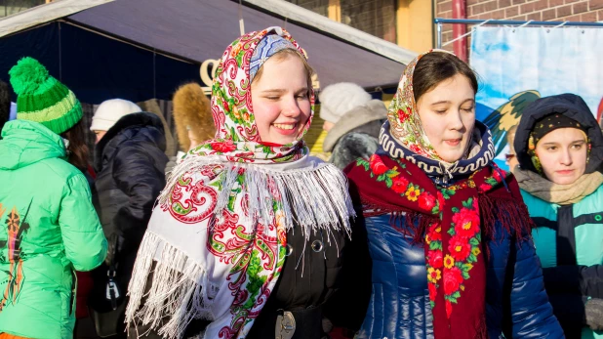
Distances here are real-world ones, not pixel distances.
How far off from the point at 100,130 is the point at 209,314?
128 inches

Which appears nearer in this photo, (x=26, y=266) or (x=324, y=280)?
(x=324, y=280)

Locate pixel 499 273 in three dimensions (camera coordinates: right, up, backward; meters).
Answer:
(0.69, -0.36, -2.37)

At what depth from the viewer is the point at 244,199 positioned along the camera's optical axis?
6.59 feet

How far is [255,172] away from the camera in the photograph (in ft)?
6.84

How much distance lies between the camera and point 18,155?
10.2 feet

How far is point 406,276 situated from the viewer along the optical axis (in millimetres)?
2309

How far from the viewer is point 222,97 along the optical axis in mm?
2115

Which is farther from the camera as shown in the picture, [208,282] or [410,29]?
[410,29]

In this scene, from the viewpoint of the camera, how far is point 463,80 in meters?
2.37

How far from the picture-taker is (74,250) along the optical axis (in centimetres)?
314

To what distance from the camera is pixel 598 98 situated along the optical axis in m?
4.70

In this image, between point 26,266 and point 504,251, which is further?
point 26,266

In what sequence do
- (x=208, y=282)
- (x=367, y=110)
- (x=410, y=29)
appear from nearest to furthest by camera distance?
(x=208, y=282)
(x=367, y=110)
(x=410, y=29)

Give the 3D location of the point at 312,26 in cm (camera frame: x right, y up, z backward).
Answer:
(10, 130, -618)

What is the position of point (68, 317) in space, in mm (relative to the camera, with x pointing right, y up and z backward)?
(-1105, -700, -3213)

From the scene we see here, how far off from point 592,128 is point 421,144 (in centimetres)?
140

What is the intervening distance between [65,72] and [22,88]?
68.0 inches

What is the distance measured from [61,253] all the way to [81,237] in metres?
0.16

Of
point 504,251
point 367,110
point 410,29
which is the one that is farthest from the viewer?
point 410,29

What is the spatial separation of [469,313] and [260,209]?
0.79 meters

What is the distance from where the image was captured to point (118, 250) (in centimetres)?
421

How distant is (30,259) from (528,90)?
3385 mm
